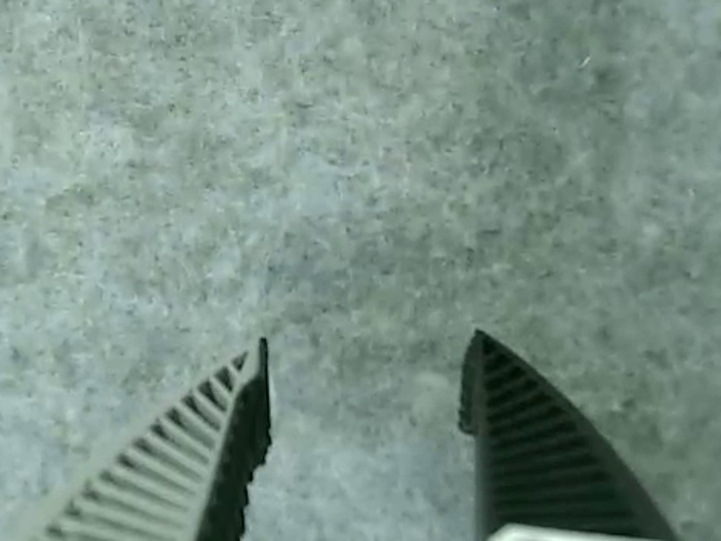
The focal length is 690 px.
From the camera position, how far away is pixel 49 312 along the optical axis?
0.503ft

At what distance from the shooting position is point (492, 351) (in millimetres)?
124

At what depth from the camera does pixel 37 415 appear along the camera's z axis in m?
0.152

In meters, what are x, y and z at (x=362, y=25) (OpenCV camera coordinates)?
(0.000, -0.057, 0.160)

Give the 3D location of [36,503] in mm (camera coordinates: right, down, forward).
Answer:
(-70, 50, 151)

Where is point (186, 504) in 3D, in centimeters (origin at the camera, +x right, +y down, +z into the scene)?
(-2.1, 2.9, 8.6)

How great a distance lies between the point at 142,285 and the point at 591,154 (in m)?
0.105

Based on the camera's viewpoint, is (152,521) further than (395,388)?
No

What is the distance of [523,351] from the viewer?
6.10 inches

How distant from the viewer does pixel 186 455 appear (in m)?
0.095

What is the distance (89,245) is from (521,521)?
0.111 meters

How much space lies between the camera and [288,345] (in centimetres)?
15.4

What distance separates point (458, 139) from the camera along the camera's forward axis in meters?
0.158

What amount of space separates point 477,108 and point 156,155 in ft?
0.244

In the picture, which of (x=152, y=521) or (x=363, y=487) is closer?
(x=152, y=521)

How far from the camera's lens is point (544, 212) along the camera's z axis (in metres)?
0.157

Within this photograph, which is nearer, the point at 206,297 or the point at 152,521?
the point at 152,521

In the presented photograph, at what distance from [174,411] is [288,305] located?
5.3cm

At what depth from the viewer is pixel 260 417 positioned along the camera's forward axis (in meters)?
0.119

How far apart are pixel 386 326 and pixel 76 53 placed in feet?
0.313
